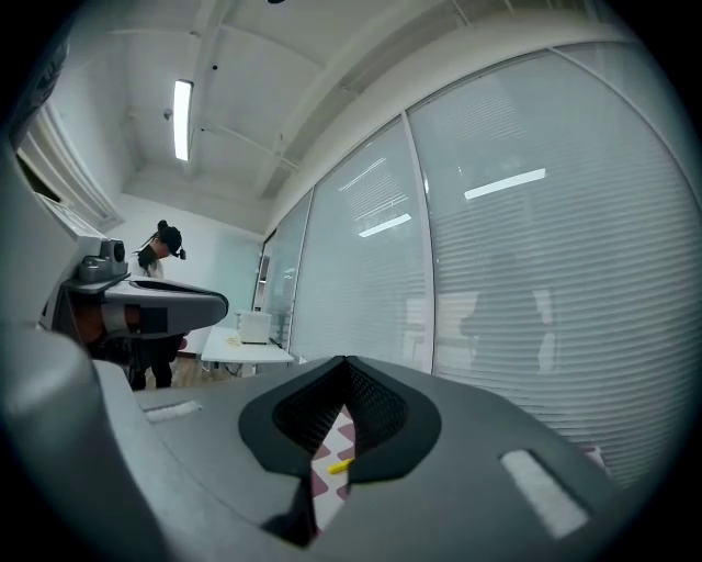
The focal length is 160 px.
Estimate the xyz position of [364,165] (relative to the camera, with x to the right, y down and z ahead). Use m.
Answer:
(0.091, -0.740, 0.961)

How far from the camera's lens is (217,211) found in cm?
246.5

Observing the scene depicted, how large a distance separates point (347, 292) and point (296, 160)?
266.4 cm

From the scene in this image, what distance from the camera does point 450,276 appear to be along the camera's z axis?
484 mm

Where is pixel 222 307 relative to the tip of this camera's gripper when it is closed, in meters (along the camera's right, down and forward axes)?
(-0.102, -0.028, 0.013)

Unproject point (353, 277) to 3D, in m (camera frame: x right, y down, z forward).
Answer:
(0.015, -0.006, 0.822)

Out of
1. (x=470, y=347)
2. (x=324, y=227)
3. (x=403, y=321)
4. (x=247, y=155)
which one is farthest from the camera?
(x=247, y=155)

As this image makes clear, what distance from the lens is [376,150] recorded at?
899mm

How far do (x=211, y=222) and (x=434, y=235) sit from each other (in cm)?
346.2

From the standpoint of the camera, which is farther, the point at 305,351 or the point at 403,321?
the point at 305,351

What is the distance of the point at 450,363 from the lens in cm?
42.3

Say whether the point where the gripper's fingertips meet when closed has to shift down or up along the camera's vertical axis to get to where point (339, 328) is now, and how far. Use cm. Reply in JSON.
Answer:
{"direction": "down", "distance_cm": 20.4}

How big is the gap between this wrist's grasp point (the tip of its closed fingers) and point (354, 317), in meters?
0.67

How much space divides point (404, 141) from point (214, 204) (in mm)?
3347

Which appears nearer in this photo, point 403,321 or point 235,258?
point 403,321

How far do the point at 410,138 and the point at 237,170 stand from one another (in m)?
3.19

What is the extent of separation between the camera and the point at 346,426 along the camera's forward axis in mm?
394

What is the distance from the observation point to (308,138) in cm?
199.3

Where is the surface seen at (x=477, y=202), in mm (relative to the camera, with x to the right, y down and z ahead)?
(418, -250, 441)

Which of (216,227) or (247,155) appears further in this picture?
(216,227)

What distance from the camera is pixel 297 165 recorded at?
234.3 centimetres

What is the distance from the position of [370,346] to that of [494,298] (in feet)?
1.59

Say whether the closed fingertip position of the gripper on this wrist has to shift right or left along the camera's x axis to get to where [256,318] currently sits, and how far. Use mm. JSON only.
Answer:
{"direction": "left", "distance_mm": 773}

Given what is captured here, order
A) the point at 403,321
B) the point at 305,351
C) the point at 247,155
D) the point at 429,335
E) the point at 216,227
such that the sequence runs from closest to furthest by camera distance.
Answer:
1. the point at 429,335
2. the point at 403,321
3. the point at 305,351
4. the point at 247,155
5. the point at 216,227

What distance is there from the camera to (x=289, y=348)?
119.7 cm

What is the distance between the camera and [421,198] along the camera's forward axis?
0.61m

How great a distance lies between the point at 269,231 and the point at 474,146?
2.94 m
